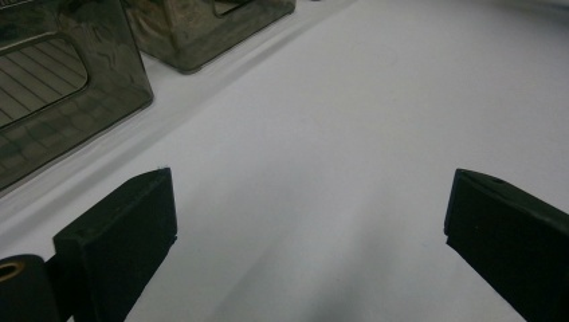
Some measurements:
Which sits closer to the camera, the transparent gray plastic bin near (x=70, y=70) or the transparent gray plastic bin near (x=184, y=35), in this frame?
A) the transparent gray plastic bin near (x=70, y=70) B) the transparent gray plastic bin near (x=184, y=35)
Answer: A
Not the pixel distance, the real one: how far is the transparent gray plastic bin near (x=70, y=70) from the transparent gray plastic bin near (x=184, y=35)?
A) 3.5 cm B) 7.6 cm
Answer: B
